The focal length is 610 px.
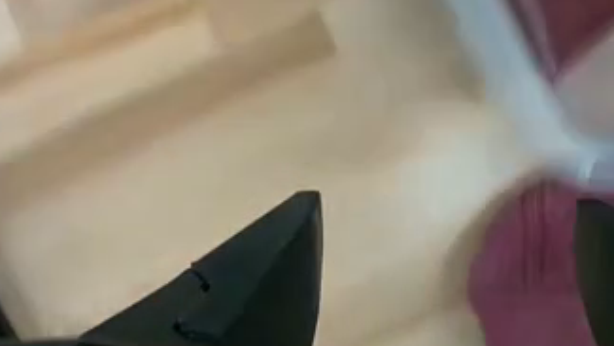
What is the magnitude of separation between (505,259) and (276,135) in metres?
0.128

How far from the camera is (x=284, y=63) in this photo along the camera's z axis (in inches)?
12.21

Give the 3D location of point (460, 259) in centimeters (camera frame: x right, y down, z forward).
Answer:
(8.1, 4.6, 31.8)

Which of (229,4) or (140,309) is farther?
(229,4)

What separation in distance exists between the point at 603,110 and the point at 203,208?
0.214 m

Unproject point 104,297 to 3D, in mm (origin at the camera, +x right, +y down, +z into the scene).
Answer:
(-98, 61, 328)

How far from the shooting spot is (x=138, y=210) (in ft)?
1.056

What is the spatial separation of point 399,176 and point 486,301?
7.6 cm

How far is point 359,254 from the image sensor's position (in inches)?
12.61

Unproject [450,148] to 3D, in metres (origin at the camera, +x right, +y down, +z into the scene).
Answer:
(0.075, -0.013, 0.311)

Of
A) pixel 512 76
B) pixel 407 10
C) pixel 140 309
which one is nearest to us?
pixel 140 309

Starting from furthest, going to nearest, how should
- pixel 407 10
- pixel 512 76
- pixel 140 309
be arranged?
pixel 407 10
pixel 512 76
pixel 140 309

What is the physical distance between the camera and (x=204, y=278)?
0.248 ft

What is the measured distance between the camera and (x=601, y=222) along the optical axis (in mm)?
90

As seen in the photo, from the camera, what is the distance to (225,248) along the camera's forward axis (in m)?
0.085

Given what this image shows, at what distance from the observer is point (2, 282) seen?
329mm

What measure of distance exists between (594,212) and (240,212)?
0.786 ft

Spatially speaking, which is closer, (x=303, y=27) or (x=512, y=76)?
(x=512, y=76)

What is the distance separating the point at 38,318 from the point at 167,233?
0.244 ft

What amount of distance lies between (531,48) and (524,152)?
0.529 ft

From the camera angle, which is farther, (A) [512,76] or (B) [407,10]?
(B) [407,10]

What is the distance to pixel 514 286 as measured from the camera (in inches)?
11.15

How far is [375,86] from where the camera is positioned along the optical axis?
1.015 ft
